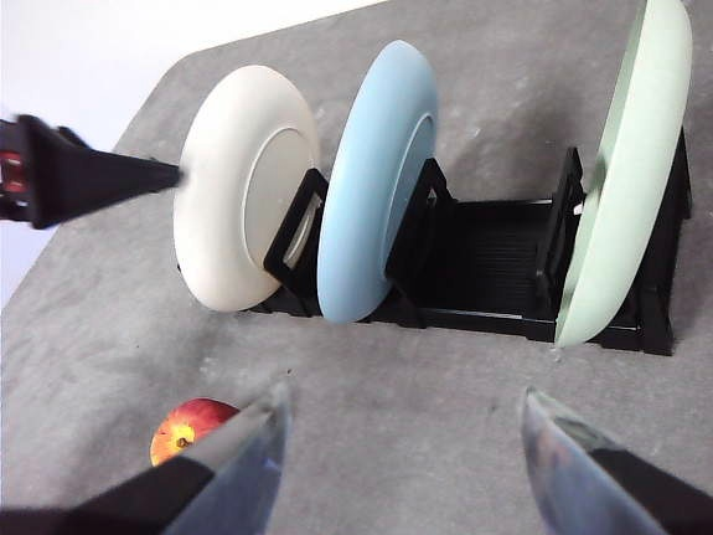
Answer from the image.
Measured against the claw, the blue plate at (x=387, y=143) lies left.
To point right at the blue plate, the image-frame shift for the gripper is up.
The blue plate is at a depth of 31 centimetres.
